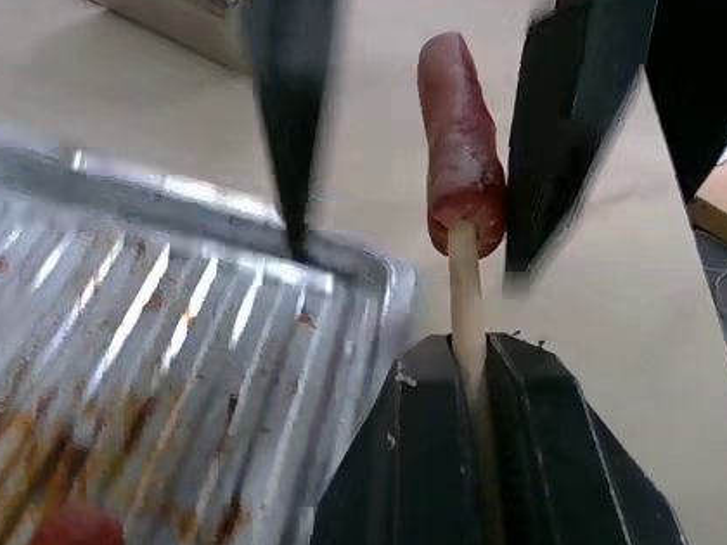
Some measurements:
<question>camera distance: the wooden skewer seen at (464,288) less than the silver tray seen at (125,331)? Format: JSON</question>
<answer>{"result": true}</answer>
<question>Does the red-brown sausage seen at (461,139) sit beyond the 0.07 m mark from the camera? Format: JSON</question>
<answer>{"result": true}</answer>
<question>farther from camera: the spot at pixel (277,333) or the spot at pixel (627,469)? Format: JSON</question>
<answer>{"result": "spot at pixel (277,333)"}</answer>
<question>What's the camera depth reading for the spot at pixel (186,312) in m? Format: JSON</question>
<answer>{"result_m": 0.183}</answer>
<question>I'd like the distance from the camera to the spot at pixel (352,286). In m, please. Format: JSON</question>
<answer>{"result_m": 0.192}</answer>
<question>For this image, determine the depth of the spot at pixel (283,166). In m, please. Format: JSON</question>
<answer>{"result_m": 0.104}</answer>
